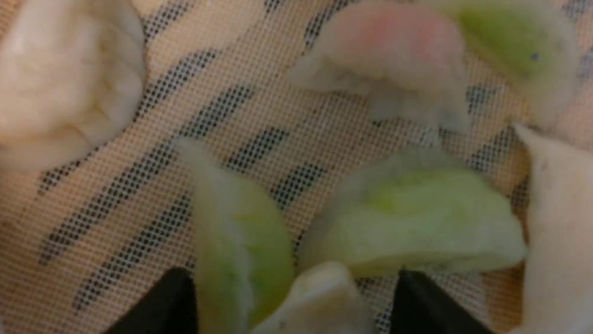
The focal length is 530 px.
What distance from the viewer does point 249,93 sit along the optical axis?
138 mm

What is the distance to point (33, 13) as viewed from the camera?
11.4cm

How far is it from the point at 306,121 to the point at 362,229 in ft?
0.11

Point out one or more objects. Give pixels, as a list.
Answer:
- mesh liner [135,170]

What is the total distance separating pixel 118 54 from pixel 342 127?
5.7 cm

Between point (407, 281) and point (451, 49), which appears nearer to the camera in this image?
point (407, 281)

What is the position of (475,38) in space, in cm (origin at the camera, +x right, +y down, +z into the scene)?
(4.6, -3.3, 13.8)

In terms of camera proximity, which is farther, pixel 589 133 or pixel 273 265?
pixel 589 133

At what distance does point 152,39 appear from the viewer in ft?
0.45

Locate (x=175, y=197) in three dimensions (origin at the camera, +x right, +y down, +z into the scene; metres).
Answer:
(-0.030, 0.008, 0.131)

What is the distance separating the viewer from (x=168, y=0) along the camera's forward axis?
140 millimetres

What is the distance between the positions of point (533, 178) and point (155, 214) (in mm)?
93

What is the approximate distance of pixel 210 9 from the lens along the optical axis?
0.463ft

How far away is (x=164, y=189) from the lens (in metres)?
0.13

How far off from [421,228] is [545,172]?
0.04m

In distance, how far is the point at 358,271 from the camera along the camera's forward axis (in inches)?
4.80

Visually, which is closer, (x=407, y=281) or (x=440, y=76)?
(x=407, y=281)

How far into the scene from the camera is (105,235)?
12.8 centimetres
